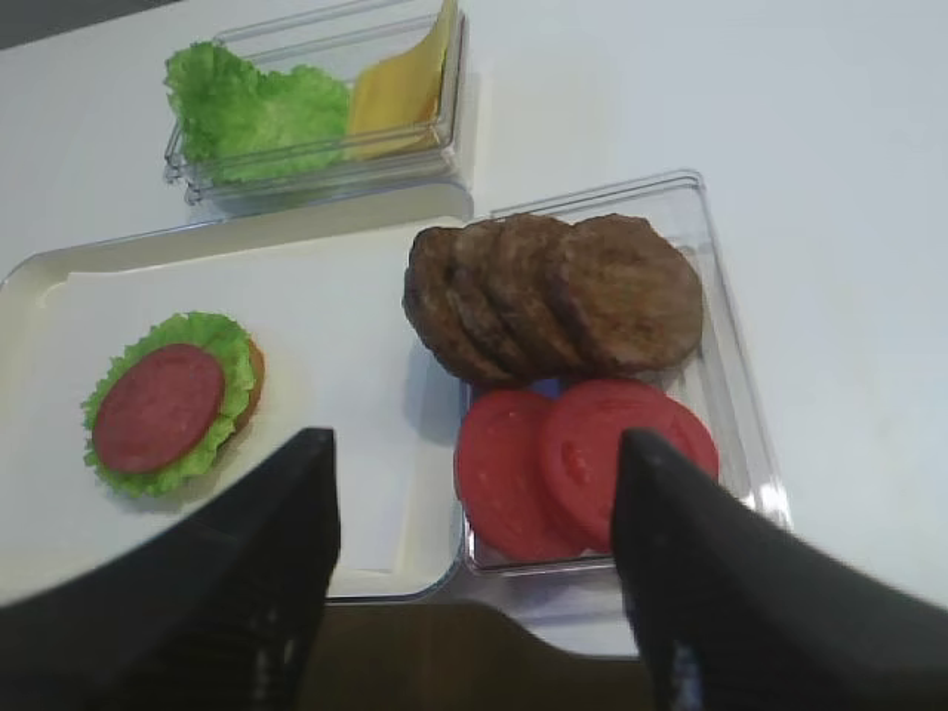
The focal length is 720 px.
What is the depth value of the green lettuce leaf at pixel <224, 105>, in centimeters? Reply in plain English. It's about 51cm away.
